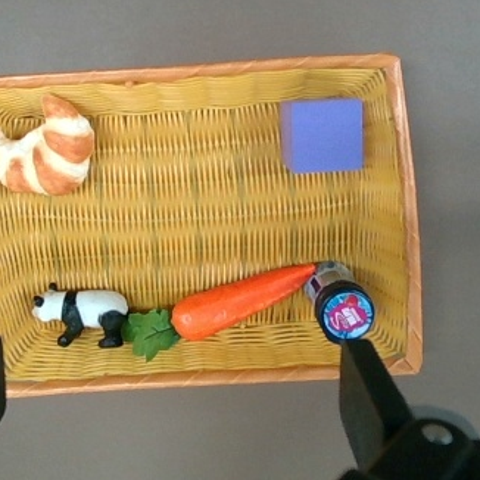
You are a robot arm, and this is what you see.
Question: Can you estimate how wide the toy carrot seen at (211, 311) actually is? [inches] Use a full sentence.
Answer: The breadth of the toy carrot seen at (211, 311) is about 1.3 inches.

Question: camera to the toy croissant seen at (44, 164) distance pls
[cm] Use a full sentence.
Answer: The range from the camera to the toy croissant seen at (44, 164) is 50.2 centimeters.

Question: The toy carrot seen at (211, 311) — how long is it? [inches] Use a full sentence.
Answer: The longest side of the toy carrot seen at (211, 311) is approximately 5.6 inches.

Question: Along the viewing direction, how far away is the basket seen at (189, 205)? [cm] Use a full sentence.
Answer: In camera coordinates, the basket seen at (189, 205) has a depth of 55.3 centimeters.

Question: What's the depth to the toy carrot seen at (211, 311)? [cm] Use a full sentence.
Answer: The estimated depth of the toy carrot seen at (211, 311) from the camera is 53.1 centimeters.

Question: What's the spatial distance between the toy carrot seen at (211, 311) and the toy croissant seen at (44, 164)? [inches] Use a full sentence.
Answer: From the toy carrot seen at (211, 311) to the toy croissant seen at (44, 164) it is 8.0 inches.

